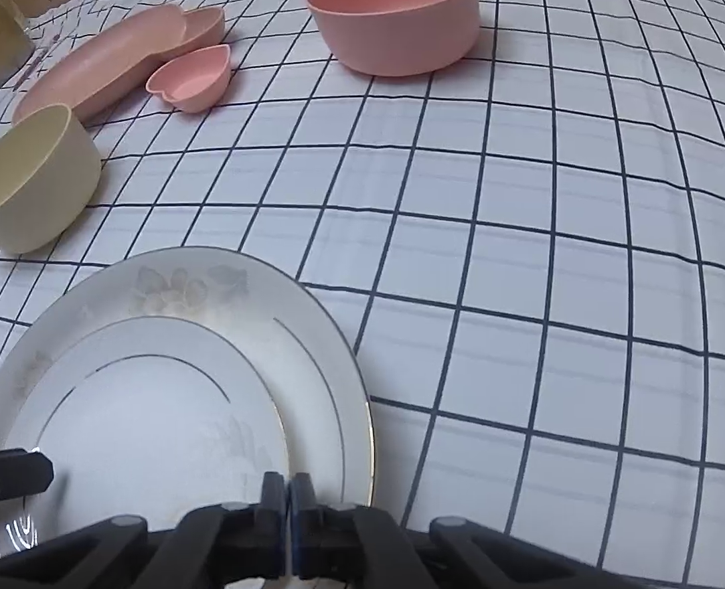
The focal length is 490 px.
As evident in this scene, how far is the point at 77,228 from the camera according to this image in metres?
0.303

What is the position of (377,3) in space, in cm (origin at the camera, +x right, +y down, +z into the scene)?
(1.9, -21.9, 33.0)

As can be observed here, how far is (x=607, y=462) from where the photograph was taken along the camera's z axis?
0.168 metres

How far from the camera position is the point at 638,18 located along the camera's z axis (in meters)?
0.314

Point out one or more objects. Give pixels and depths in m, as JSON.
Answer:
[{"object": "larger white floral plate", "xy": [189, 280], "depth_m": 0.214}, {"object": "small white plate", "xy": [156, 419], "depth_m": 0.180}]

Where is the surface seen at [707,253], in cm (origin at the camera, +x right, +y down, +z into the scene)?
(17.2, -2.7, 20.3)

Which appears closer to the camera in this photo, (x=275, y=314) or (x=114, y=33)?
(x=275, y=314)

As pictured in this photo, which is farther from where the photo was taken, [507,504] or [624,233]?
[624,233]

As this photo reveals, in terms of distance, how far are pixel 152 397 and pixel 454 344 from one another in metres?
0.126

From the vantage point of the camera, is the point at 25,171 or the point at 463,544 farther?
the point at 25,171

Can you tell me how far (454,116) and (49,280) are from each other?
0.276 meters

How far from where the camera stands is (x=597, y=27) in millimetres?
312

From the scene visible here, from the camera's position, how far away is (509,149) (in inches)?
10.13

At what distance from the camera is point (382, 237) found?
0.241 m

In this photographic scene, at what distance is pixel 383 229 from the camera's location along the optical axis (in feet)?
0.801

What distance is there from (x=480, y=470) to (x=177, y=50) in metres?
0.368

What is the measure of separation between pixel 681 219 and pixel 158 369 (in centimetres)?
25.9

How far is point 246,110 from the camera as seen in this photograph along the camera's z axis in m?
0.324
